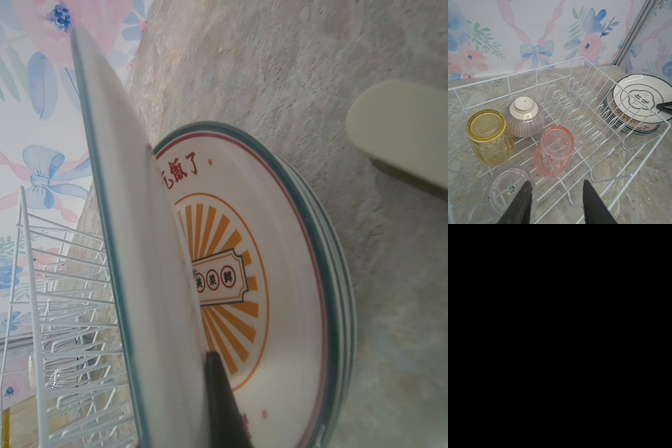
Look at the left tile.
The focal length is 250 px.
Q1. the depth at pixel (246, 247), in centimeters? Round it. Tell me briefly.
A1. From the lens, pixel (246, 247) is about 15 cm away.

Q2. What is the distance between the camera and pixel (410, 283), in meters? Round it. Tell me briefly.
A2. The camera is separated from pixel (410, 283) by 0.12 m.

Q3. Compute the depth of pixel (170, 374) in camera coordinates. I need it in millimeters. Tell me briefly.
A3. From the lens, pixel (170, 374) is about 62 mm away.

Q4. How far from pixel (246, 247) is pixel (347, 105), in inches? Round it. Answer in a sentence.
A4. The direct distance between pixel (347, 105) and pixel (246, 247) works out to 3 in.

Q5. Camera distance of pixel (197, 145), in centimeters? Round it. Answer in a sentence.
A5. From the viewpoint of this photo, pixel (197, 145) is 16 cm away.

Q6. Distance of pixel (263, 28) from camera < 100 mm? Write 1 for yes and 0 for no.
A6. 0

